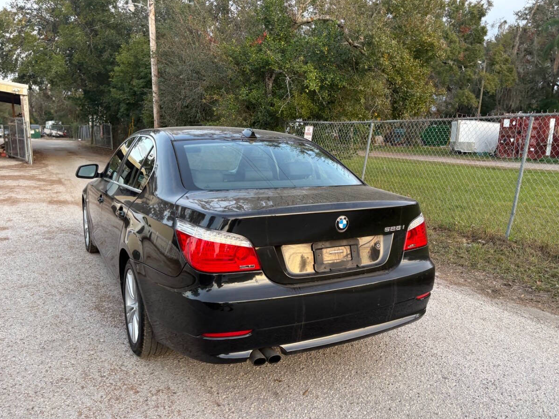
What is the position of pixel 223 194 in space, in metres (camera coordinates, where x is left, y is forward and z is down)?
(0.34, 2.80, -0.09)

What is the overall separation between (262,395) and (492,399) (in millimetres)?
1435

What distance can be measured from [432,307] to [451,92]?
4101 centimetres

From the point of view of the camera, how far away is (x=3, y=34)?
24230 mm

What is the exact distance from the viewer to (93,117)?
111 ft

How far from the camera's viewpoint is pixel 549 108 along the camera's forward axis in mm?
45829

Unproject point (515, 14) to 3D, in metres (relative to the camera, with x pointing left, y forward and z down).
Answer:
(-25.47, 48.26, -21.01)

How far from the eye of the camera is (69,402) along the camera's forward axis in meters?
2.65

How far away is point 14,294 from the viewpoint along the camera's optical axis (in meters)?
4.32

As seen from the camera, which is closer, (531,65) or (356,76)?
(356,76)

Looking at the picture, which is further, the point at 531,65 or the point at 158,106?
the point at 531,65

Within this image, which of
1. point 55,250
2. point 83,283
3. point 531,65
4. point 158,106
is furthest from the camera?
point 531,65

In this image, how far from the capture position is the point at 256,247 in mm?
2438

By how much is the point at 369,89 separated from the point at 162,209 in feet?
33.2

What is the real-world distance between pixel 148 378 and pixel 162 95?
55.3 ft

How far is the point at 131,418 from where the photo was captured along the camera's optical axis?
2524mm

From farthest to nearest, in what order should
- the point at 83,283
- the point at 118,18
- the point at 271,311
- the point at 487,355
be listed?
the point at 118,18
the point at 83,283
the point at 487,355
the point at 271,311

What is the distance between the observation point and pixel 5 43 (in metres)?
24.7

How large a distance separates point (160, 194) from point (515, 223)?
652 cm

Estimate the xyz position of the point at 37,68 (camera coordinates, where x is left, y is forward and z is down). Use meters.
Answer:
(12.21, 23.02, -7.12)

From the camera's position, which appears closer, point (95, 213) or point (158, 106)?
point (95, 213)

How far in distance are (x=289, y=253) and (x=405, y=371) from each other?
1318 millimetres

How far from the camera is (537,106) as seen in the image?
46941 millimetres
